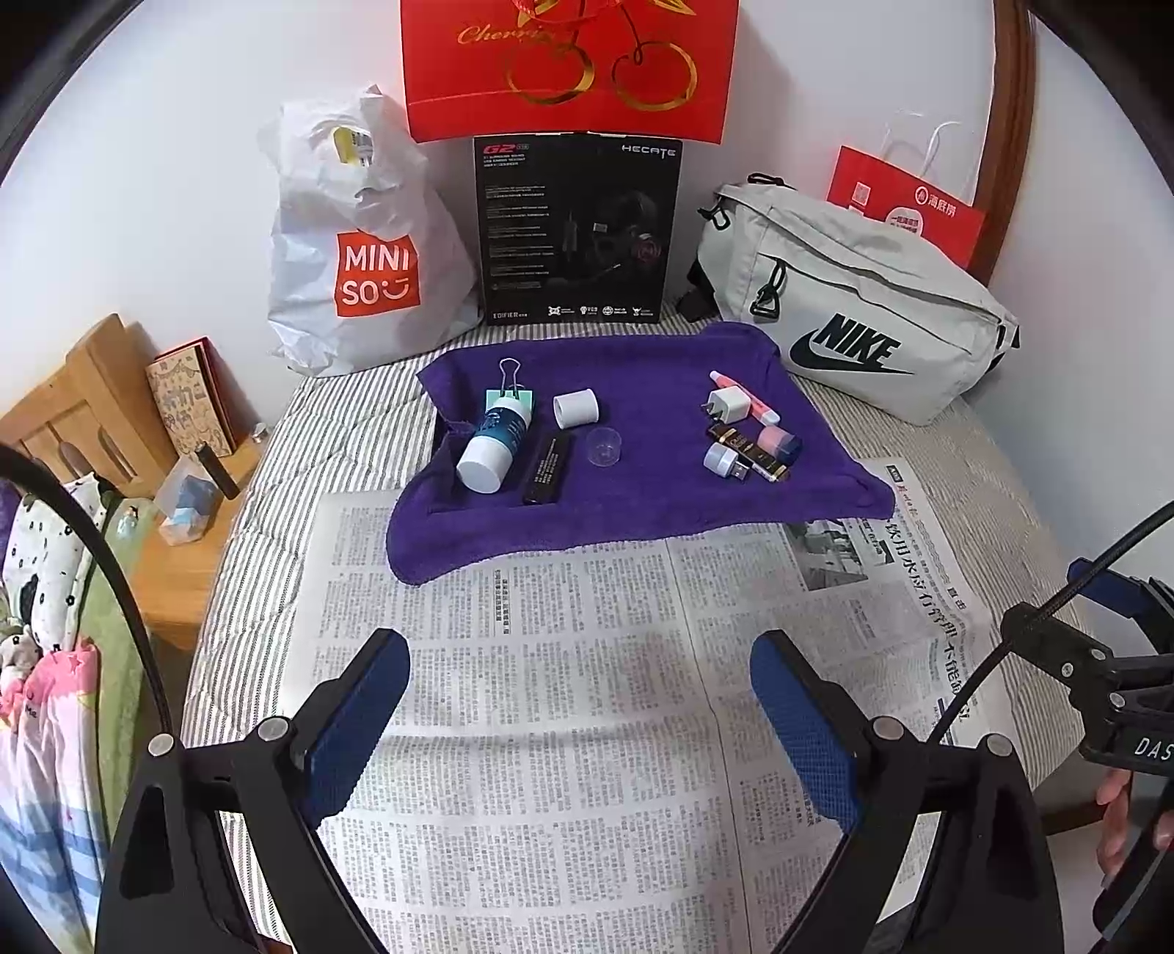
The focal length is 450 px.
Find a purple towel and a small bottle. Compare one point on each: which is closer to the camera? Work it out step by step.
Purple towel: pixel (650, 382), depth ≈ 42.9 cm
Small bottle: pixel (486, 459), depth ≈ 31.6 cm
Depths: 31.6 < 42.9
Answer: small bottle
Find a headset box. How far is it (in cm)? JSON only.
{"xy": [572, 210], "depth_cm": 39.3}
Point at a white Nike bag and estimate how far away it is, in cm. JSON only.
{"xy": [870, 312], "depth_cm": 36.8}
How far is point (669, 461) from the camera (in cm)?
36.3
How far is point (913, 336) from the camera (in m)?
0.357
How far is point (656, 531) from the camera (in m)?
0.313
